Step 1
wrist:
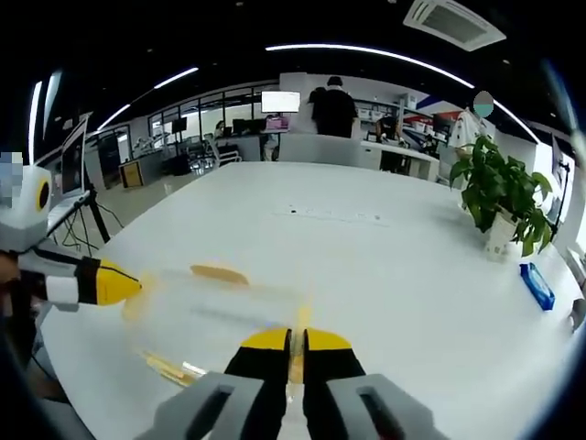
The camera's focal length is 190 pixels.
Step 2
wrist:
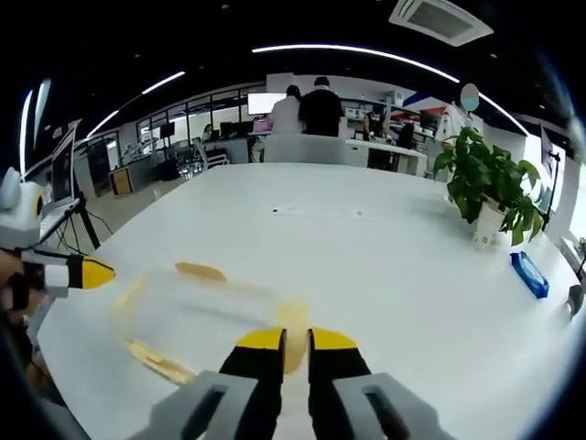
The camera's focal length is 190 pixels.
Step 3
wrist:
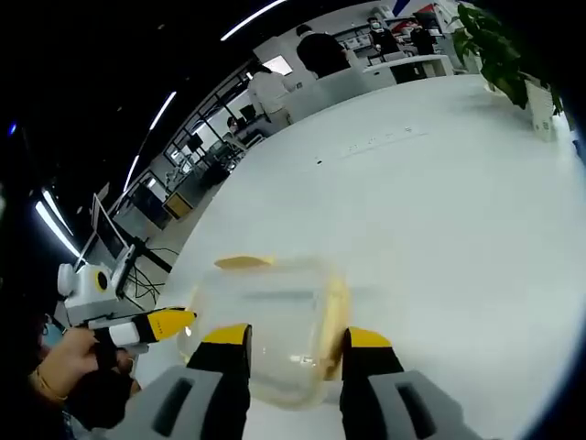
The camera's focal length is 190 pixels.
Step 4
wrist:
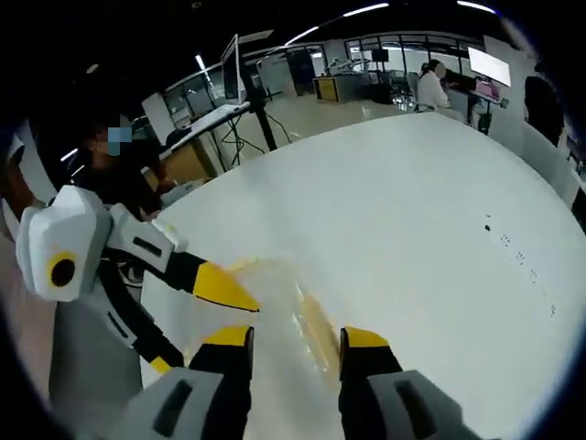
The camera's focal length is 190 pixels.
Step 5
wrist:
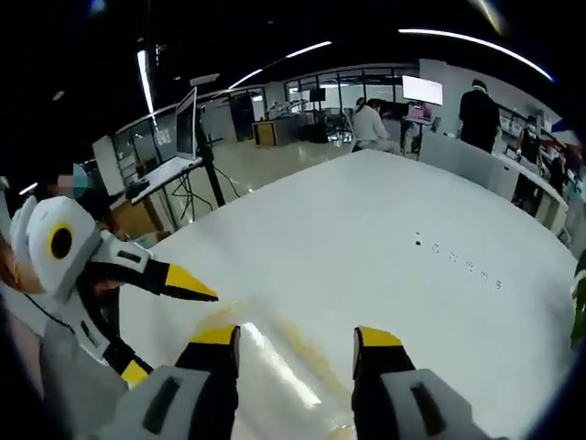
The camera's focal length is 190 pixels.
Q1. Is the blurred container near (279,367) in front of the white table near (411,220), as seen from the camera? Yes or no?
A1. Yes.

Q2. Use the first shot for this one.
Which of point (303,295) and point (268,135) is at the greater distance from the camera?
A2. point (268,135)

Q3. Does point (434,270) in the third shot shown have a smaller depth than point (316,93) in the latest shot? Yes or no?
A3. Yes.

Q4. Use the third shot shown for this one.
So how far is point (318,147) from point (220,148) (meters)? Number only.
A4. 4.36

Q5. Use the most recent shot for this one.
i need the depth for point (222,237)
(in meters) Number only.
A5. 0.42

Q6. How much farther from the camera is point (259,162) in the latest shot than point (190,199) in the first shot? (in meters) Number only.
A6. 2.61

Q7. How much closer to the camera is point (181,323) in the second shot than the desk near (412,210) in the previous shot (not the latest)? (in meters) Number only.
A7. 0.05

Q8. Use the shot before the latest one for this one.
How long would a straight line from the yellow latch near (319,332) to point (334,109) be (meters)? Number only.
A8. 3.80

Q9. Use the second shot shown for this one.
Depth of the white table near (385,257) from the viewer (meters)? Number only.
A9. 0.32

